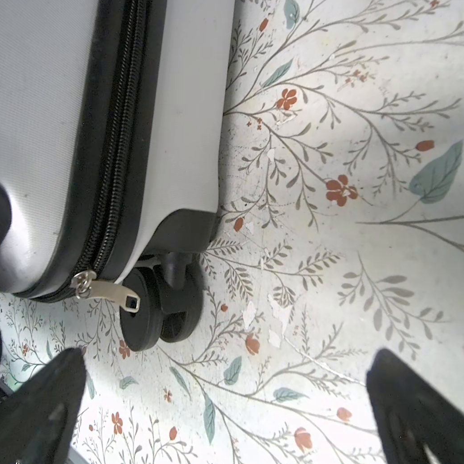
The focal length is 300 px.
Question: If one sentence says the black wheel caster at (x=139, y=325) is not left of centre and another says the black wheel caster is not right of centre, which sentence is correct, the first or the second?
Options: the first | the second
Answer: the second

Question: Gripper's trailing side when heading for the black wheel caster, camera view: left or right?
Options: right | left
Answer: right

